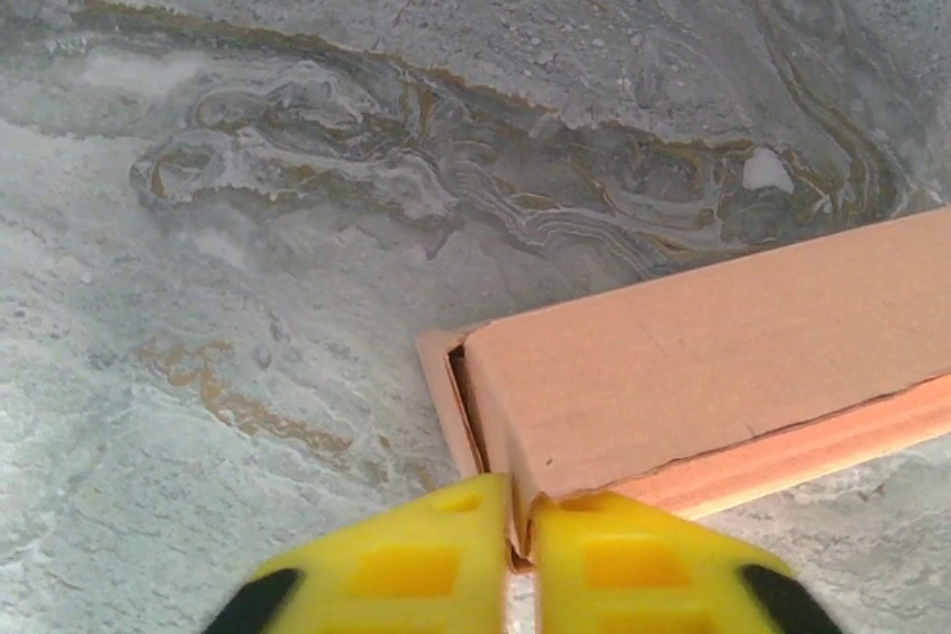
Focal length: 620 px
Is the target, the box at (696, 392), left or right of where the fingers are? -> Right.
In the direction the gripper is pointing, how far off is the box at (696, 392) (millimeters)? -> 13 millimeters.
